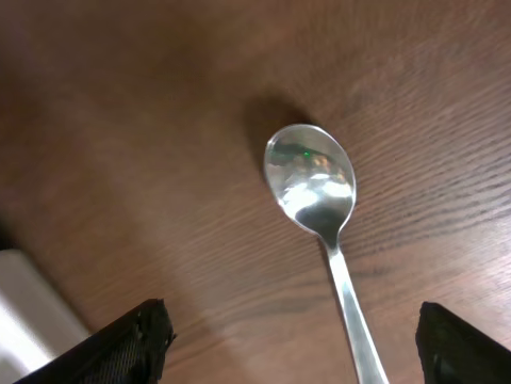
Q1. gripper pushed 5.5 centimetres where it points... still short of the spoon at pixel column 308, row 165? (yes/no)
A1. yes

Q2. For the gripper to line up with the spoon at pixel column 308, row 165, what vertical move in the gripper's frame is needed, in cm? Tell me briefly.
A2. Just 1.1 centimetres up.

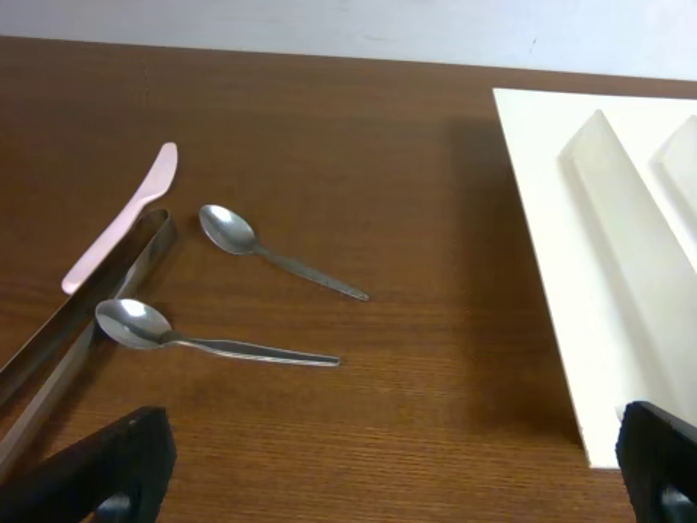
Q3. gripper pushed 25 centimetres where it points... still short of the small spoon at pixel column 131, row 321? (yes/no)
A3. no

